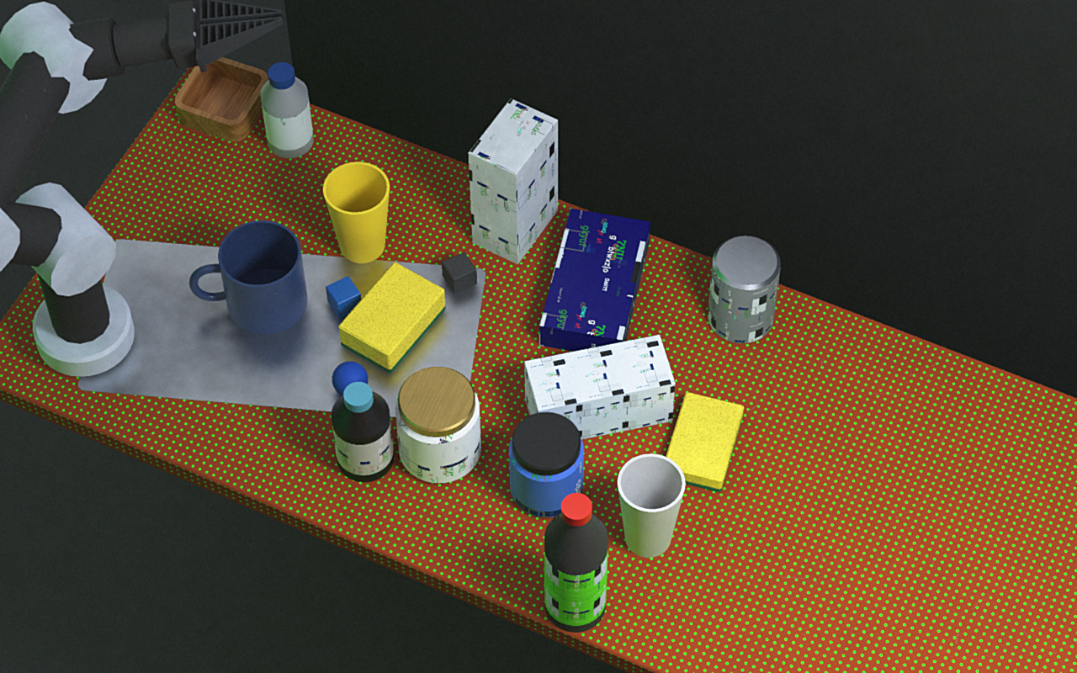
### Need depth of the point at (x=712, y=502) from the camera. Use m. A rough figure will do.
approx. 2.7 m

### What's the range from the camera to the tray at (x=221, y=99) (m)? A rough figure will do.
approx. 3.0 m

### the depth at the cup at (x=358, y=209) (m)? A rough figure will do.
approx. 2.9 m

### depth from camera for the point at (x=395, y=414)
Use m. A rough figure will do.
approx. 2.6 m

